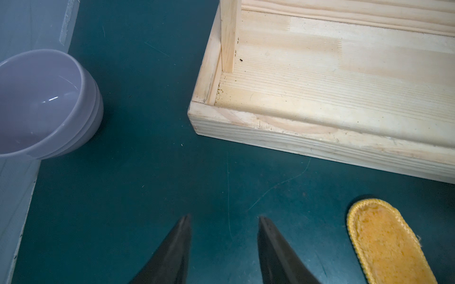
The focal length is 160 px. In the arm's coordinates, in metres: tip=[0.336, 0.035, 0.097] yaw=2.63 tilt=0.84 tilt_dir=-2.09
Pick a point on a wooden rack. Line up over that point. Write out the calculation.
Wooden rack: pixel (340, 91)
Going straight down, the gripper lands at: (225, 215)
Gap right in the picture ≈ 0.160 m
Gap up in the picture ≈ 0.146 m
Picture right, in the arm's axes = (cos(yaw), sin(yaw)) = (cos(2.63), sin(2.63)) = (-0.872, 0.490)
Picture up, in the arm's axes = (-sin(yaw), cos(yaw)) = (-0.490, -0.872)
Move = gap right × picture right + gap up × picture up = 0.160 × (-0.872, 0.490) + 0.146 × (-0.490, -0.872) = (-0.211, -0.049) m
Goal = tip + move = (0.336, 0.035) + (-0.211, -0.049) = (0.125, -0.014) m
Distance to move = √((-0.211)² + (-0.049)²) = 0.217 m
Lined up before moving (within 0.02 m)? 0.217 ≥ 0.02, so no
